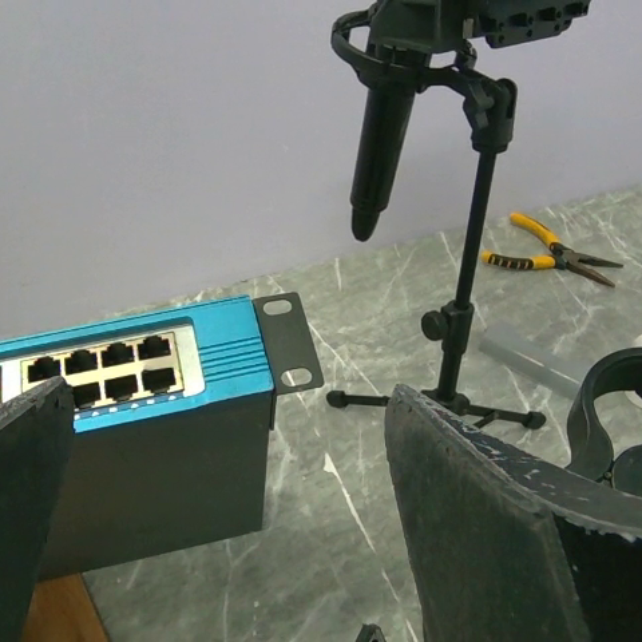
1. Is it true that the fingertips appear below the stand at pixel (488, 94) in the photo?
yes
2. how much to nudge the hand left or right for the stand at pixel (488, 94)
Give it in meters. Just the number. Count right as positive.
0.140
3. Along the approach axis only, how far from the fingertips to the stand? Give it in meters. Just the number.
0.233
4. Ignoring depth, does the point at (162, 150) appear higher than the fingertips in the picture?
yes
